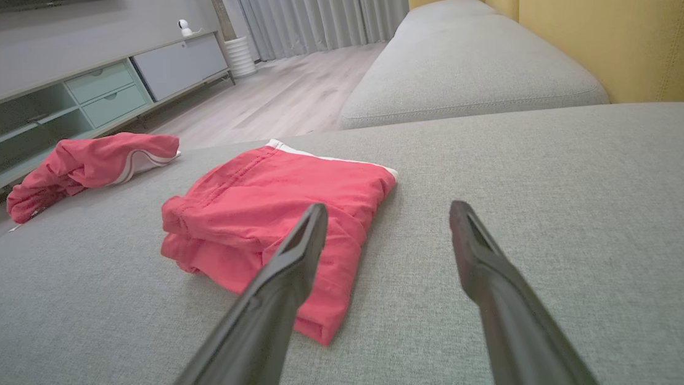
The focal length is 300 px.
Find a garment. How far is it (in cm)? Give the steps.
Position in the image: (89, 163)
Edge pixels: (79, 140), (97, 187)
Apparent span = √((97 − 79)² + (187 − 140)²) = 50 px
Actual span ≈ 7.1 cm
Depth = focal length × actual span ÷ apparent span = 300 × 7.1 ÷ 50 = 42.6 cm
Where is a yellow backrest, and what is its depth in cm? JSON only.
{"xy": [656, 9], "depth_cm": 45.4}
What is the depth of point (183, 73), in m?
2.35
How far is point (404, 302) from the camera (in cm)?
20.2
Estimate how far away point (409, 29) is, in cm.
136.8
